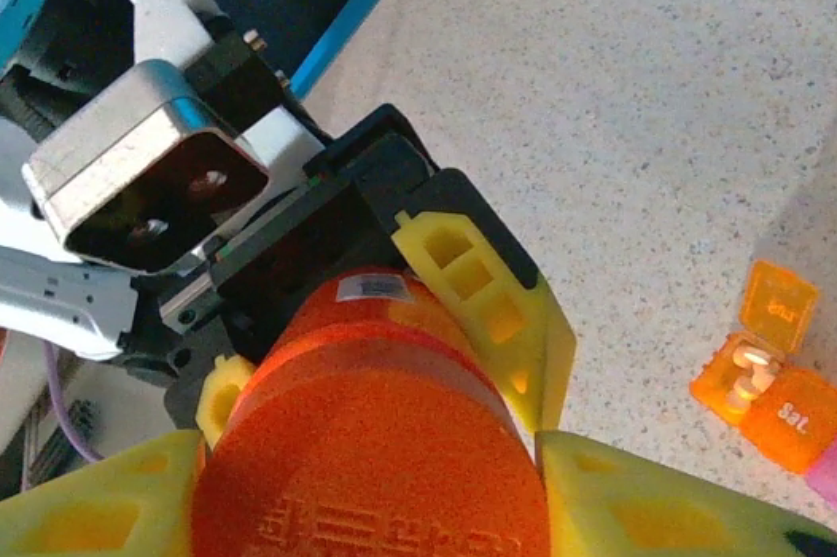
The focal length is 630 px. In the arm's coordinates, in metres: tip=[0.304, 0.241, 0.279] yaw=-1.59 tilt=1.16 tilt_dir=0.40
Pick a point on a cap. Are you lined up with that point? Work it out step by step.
Cap: pixel (371, 500)
Going straight down, the gripper lands at: (374, 466)
Gap right in the picture ≈ 0.010 m
Gap up in the picture ≈ -0.007 m
Picture right, in the arm's axes = (cos(yaw), sin(yaw)) = (cos(-1.59), sin(-1.59)) = (-0.019, -1.000)
Picture up, in the arm's axes = (-sin(yaw), cos(yaw)) = (1.000, -0.019)
Move = gap right × picture right + gap up × picture up = 0.010 × (-0.019, -1.000) + (-0.007) × (1.000, -0.019) = (-0.007, -0.010) m
Target = tip + move = (0.304, 0.241) + (-0.007, -0.010) = (0.297, 0.231) m
Distance to move = √((-0.007)² + (-0.010)²) = 0.012 m
Lined up (within 0.02 m)? 0.012 < 0.02, so yes
